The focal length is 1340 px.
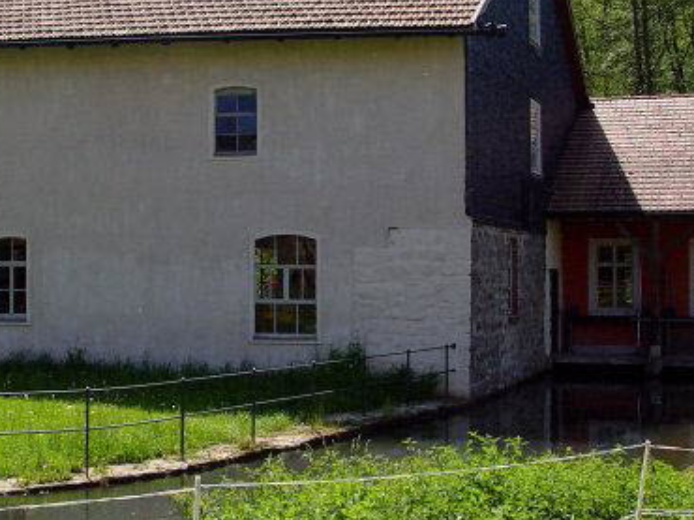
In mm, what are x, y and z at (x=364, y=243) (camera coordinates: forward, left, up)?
(21493, -277, 271)

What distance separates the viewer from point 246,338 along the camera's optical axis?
2184 centimetres

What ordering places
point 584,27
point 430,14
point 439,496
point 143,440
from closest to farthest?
point 439,496 → point 143,440 → point 430,14 → point 584,27

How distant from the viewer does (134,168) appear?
73.3 ft

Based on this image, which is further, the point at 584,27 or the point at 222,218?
the point at 584,27

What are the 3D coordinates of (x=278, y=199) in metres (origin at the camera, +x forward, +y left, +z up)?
(21.85, 1.12, 0.98)

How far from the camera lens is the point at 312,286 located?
21.8 meters

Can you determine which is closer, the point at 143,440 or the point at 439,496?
the point at 439,496

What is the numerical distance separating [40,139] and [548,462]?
14469mm

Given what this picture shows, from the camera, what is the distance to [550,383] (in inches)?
989

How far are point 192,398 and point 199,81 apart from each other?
6132 mm

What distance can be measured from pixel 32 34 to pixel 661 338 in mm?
13510

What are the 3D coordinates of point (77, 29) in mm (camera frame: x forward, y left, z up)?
(22277, 4537, 3895)

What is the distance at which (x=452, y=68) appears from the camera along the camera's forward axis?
21.3 metres

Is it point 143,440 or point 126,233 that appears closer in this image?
point 143,440

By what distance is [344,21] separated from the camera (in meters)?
21.3

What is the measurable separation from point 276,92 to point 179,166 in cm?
204

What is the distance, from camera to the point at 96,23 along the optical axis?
2238cm

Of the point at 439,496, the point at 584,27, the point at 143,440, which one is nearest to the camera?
the point at 439,496

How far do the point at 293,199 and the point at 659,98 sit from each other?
12.2 meters

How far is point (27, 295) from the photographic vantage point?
892 inches

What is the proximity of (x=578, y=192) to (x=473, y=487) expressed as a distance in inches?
741

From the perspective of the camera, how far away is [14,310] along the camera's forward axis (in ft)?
74.9
